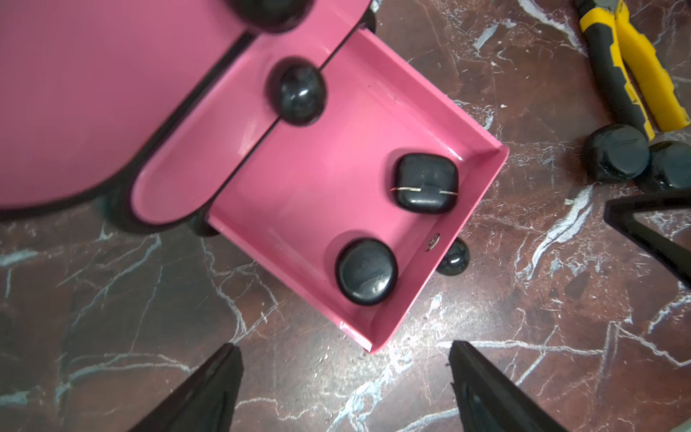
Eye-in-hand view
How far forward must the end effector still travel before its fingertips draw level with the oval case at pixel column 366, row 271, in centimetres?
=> 8.0 centimetres.
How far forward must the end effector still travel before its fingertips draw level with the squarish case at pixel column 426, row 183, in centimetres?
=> 11.2 centimetres.
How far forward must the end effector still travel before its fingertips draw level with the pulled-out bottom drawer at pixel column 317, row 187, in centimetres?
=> 12.7 centimetres.
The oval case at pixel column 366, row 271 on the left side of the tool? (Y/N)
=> N.
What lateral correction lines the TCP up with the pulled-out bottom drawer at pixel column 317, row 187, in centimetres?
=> 2.3 centimetres to the left.
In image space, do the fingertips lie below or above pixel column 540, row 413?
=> Above.
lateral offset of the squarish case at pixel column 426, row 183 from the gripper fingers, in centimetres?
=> 6.2 centimetres to the right.
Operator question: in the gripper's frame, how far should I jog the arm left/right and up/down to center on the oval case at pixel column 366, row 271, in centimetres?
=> 1.6 centimetres to the right, then 2.8 centimetres down.
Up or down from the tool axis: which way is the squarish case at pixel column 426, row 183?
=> Up.
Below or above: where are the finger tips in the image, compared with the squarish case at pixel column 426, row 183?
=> Below.
